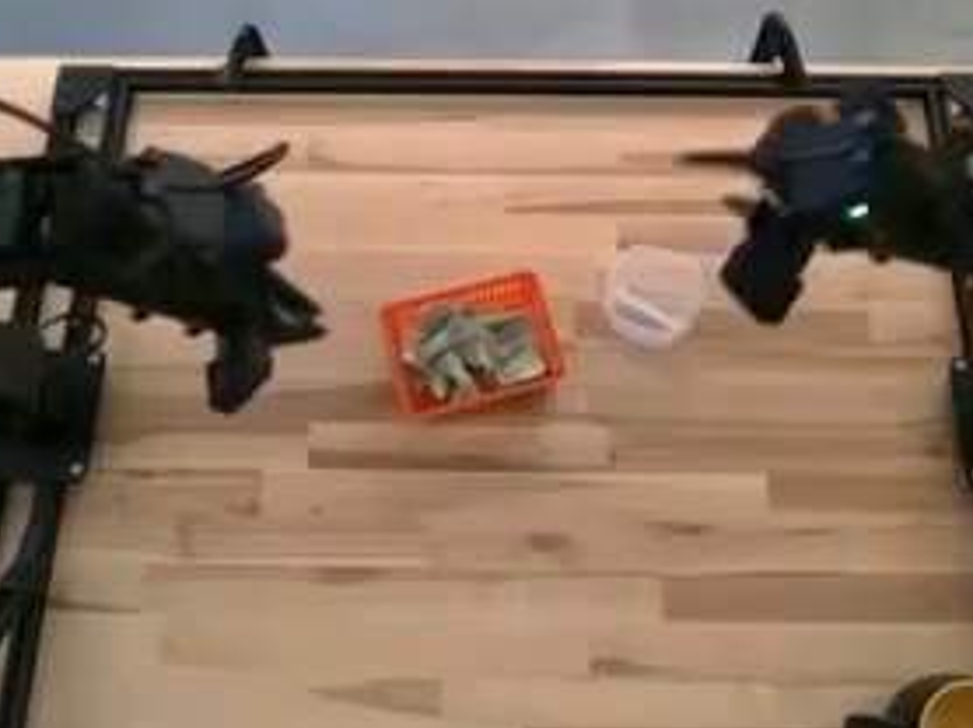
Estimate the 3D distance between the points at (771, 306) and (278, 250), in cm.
34.2
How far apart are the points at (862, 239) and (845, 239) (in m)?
0.017
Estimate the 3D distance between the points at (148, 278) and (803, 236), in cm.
45.1
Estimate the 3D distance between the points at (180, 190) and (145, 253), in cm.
4.6
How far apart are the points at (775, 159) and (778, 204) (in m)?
0.030
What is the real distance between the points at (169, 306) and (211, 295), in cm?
2.9
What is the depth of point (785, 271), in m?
0.778
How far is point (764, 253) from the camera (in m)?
0.769
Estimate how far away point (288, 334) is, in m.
0.818
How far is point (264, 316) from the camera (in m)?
0.781
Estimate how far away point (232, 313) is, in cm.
78.5
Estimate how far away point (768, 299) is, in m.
0.774
